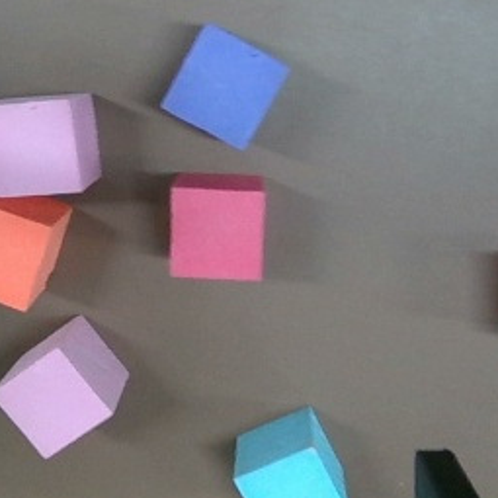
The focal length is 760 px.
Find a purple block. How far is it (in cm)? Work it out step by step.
Pixel: (38, 149)
Endpoints: (33, 98), (40, 194)
Span in pixels = √((40 − 33)² + (194 − 98)²) = 96 px
True span ≈ 6.0 cm
Distance from the camera = focal length × true span ÷ span in pixels = 760 × 6.0 ÷ 96 = 47.5 cm
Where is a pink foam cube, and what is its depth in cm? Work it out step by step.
Pixel: (65, 387)
Endpoints: (18, 424), (110, 352)
Span in pixels = √((110 − 18)² + (424 − 352)²) = 117 px
True span ≈ 7.8 cm
Distance from the camera = focal length × true span ÷ span in pixels = 760 × 7.8 ÷ 117 = 50.7 cm
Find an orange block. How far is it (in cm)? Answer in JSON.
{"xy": [8, 237], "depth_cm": 48.6}
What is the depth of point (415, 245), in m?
0.54
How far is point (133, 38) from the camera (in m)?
0.52
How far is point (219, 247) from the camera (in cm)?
48.3
